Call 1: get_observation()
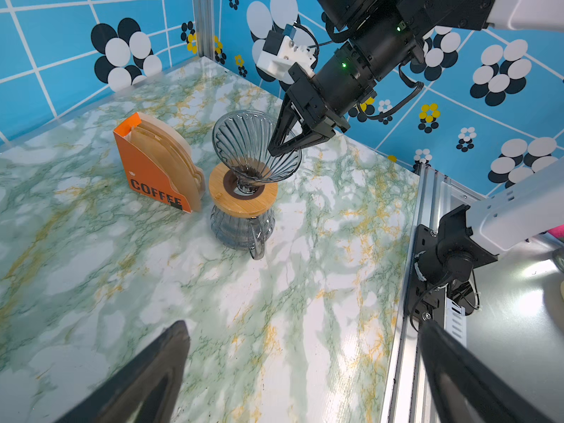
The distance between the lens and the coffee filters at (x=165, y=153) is 39cm.
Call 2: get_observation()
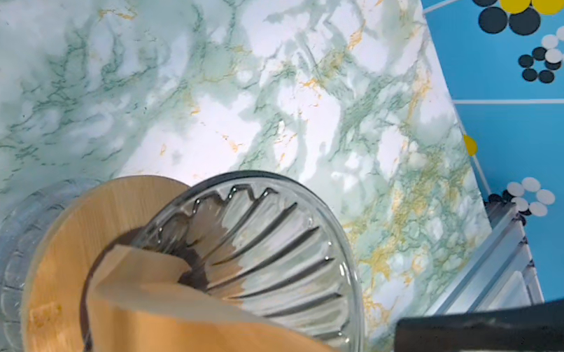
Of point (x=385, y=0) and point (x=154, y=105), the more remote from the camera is point (x=385, y=0).
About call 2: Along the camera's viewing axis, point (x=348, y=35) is 45cm out.
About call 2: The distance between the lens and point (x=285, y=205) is 17cm.
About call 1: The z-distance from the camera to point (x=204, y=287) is 38cm.
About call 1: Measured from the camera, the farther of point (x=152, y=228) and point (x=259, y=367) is point (x=152, y=228).
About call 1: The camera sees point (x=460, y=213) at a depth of 36cm.
